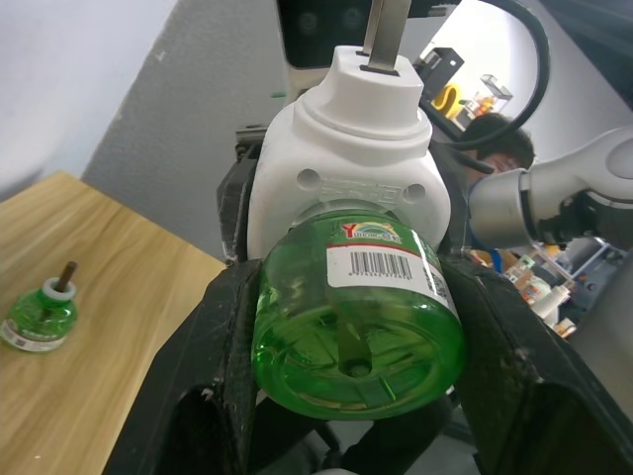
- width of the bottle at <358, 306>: 0.038 m
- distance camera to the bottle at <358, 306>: 0.068 m
